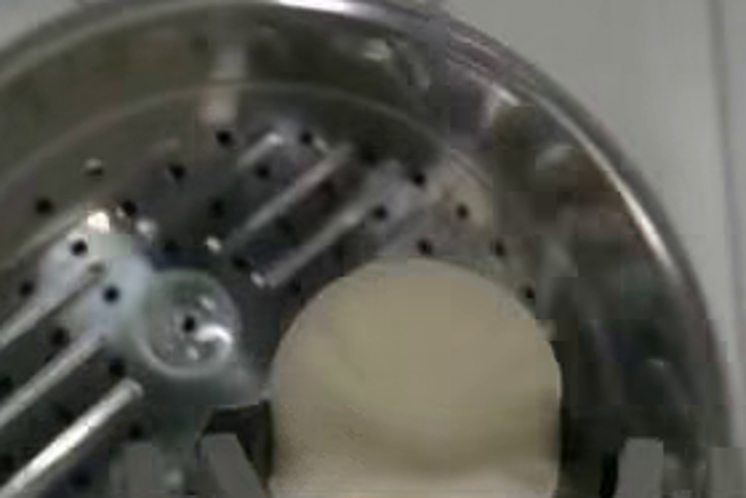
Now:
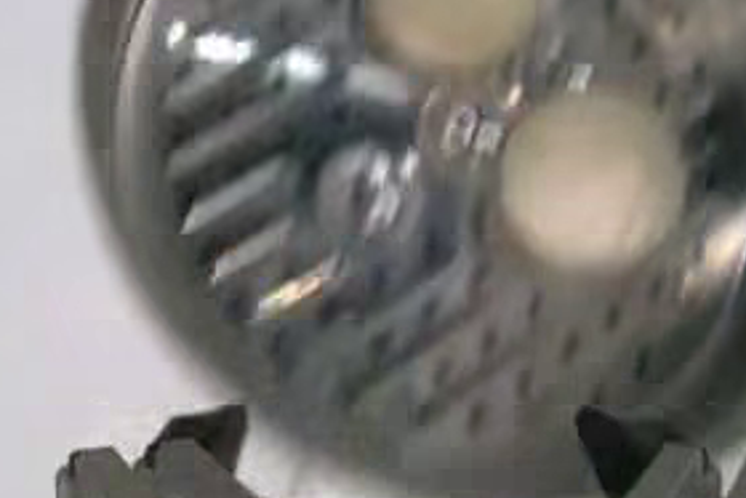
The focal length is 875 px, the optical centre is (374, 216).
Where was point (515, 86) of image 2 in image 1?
hidden
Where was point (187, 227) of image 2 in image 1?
out of view
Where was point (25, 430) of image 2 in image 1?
out of view
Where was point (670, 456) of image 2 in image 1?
on the gripper
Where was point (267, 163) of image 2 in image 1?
out of view
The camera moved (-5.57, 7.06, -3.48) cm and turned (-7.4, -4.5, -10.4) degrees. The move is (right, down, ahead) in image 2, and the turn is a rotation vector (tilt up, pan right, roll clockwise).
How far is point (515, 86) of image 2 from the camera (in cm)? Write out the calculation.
In image 1: hidden, so can't triangulate
Depth by eye ≈ 38.1 cm
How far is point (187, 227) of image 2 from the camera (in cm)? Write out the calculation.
In image 1: out of view, so can't triangulate
Depth by eye ≈ 34.9 cm
